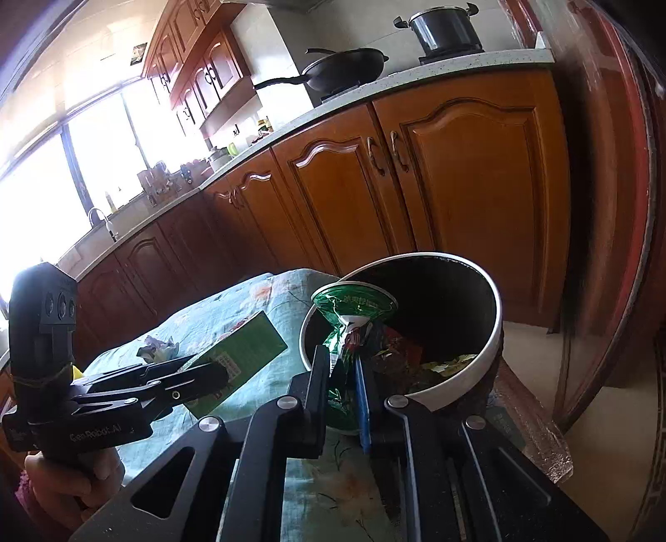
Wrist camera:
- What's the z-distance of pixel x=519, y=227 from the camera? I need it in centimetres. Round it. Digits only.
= 47
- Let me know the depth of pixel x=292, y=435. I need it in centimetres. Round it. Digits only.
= 7
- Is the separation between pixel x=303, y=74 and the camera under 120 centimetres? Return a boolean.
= True
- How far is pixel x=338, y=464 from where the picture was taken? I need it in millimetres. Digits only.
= 168
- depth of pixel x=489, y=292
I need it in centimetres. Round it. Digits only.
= 20
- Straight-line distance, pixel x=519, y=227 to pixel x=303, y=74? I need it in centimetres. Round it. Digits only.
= 84
